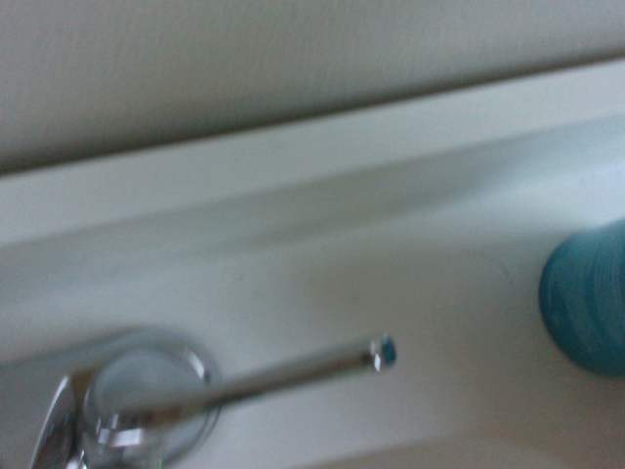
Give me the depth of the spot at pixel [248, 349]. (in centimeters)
Somewhere near 24.3 centimeters.
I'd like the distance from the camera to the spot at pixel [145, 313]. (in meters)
The depth is 0.242 meters.
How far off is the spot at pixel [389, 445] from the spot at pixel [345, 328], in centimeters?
I'd say 4.9 centimeters.
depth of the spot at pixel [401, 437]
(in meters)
0.243 meters, roughly.
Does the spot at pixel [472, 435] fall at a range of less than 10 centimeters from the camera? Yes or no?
no
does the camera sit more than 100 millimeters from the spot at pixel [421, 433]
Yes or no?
yes
